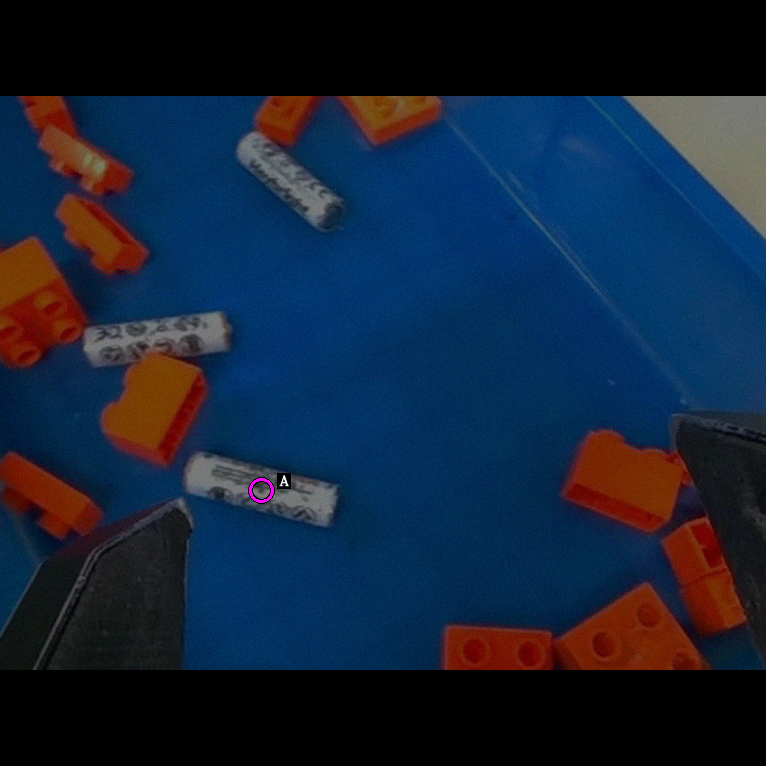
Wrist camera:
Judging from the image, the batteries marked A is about 1.8 inches long.
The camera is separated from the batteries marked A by 8.5 inches.
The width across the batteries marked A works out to 0.5 inches.
